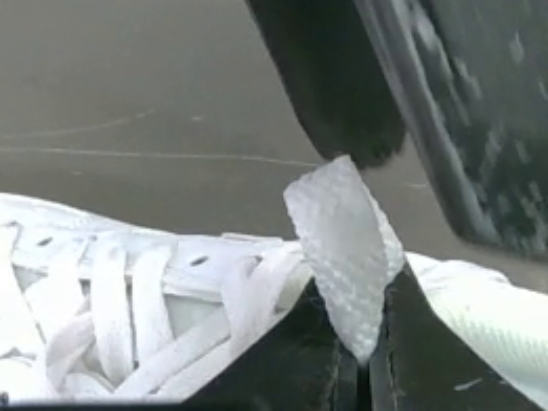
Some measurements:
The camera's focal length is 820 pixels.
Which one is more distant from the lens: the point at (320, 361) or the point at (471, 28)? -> the point at (320, 361)
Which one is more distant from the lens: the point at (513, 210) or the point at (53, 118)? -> the point at (53, 118)
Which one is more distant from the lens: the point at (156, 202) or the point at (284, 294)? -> the point at (156, 202)
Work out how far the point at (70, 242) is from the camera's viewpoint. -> 20.8 cm
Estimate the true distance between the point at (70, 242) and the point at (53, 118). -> 12.1 cm
